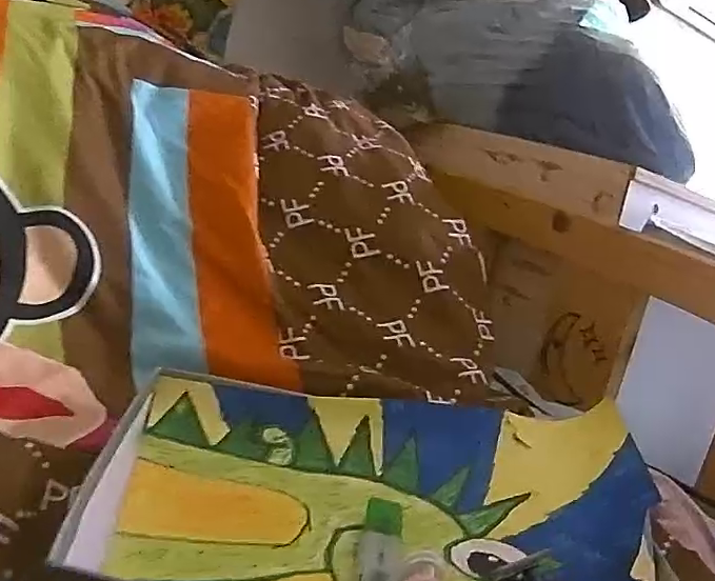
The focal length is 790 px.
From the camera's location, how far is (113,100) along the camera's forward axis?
2.451ft

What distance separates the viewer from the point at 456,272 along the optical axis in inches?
30.32

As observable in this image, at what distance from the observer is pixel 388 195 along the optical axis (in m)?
0.794

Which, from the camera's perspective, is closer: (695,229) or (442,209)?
(442,209)

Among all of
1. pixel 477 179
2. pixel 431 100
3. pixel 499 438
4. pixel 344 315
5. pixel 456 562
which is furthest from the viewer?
pixel 431 100

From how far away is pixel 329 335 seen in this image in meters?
0.706

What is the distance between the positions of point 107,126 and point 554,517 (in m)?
0.536

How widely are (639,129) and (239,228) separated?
2.070ft

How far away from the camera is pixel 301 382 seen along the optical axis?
2.098 feet

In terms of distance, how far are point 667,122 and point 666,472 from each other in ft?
1.895

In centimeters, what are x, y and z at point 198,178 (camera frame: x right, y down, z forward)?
(-15.2, -11.0, 74.8)

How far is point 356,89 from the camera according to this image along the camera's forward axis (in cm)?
124.6

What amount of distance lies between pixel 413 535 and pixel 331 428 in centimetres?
11.6

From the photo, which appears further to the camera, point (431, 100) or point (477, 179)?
point (431, 100)

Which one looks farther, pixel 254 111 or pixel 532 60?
pixel 532 60

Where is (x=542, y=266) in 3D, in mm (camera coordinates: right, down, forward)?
(218, -31, 911)

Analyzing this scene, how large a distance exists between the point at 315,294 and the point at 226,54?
30.59 inches

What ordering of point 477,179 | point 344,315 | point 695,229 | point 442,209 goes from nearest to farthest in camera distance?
point 344,315
point 442,209
point 695,229
point 477,179

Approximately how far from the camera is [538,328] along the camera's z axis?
890 mm

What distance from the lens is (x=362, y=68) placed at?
119.1 cm

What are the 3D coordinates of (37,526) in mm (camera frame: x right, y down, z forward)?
(-170, 123, 380)

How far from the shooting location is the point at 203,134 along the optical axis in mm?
782

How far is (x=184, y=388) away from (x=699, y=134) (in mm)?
1704
